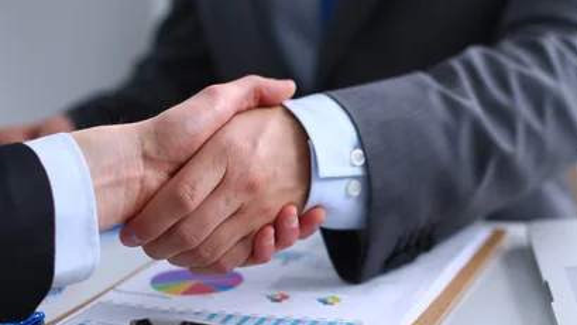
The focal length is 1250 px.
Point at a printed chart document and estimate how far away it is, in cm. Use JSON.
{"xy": [282, 298], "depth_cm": 78.3}
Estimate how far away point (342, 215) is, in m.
0.829
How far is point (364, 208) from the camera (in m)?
0.833
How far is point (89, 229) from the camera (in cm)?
70.1
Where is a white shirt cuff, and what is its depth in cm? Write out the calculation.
Location: (71, 208)
Edge pixels: (59, 133), (82, 280)
Size in pixels = √((82 - 59)² + (280 - 133)²) = 149 px
True size ≈ 8.3 cm
Distance = focal length · true size / size in pixels = 1250 · 8.3 / 149 = 69.6 cm
